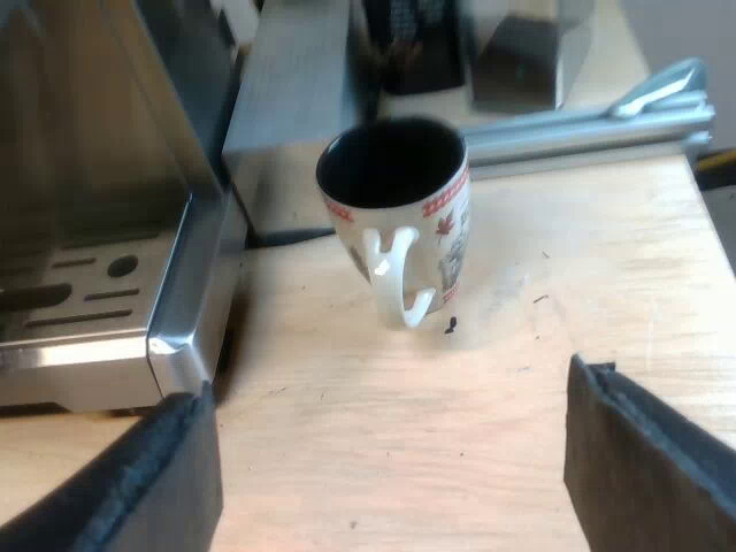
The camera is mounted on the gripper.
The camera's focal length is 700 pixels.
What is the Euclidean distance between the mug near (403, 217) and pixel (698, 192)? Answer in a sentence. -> The real-world distance between the mug near (403, 217) and pixel (698, 192) is approximately 225 millimeters.
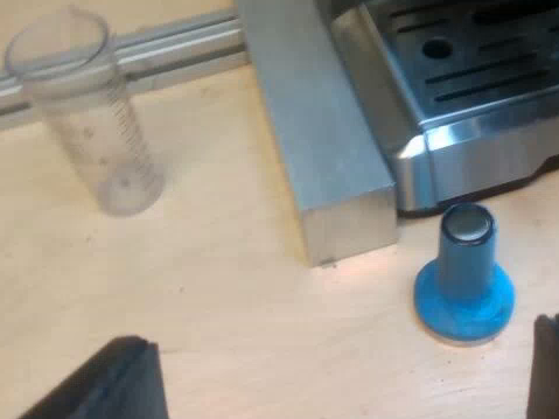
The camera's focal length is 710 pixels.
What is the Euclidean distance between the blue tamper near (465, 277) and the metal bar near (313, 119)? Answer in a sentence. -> The real-world distance between the blue tamper near (465, 277) and the metal bar near (313, 119) is approximately 126 millimeters.
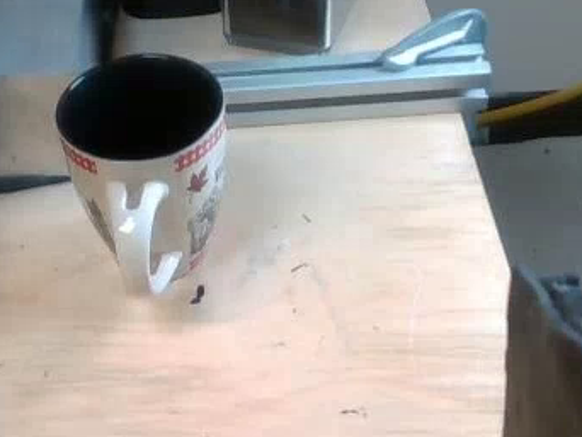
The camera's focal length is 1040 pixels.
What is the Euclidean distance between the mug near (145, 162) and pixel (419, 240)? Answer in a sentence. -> The real-world distance between the mug near (145, 162) and pixel (419, 240) is approximately 173 millimeters.
